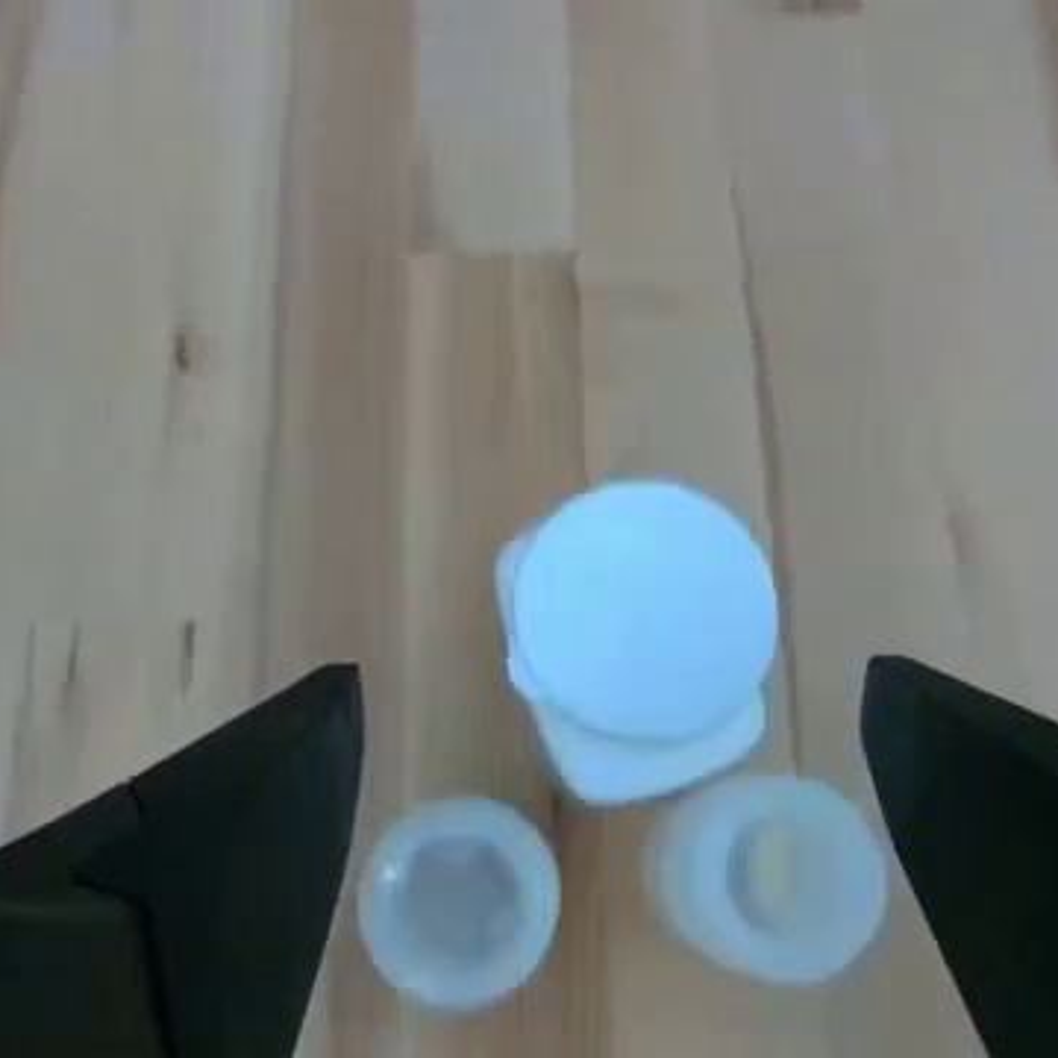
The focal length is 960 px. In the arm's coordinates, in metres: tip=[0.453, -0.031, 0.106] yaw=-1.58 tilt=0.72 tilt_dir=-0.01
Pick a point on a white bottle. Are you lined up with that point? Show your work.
White bottle: at (639, 612)
Spot straight below the gripper: (595, 743)
Gap right in the picture ≈ 0.006 m
Gap up in the picture ≈ 0.018 m
Picture right, in the arm's axes = (cos(yaw), sin(yaw)) = (cos(-1.58), sin(-1.58)) = (-0.009, -1.000)
Picture up, in the arm's axes = (-sin(yaw), cos(yaw)) = (1.000, -0.009)
Move = gap right × picture right + gap up × picture up = 0.006 × (-0.009, -1.000) + 0.018 × (1.000, -0.009) = (0.018, -0.006) m
Target = tip + move = (0.453, -0.031) + (0.018, -0.006) = (0.471, -0.037) m
Length of the move = √(0.018² + (-0.006)²) = 0.019 m
Lined up (within 0.02 m)? 0.019 < 0.02, so yes
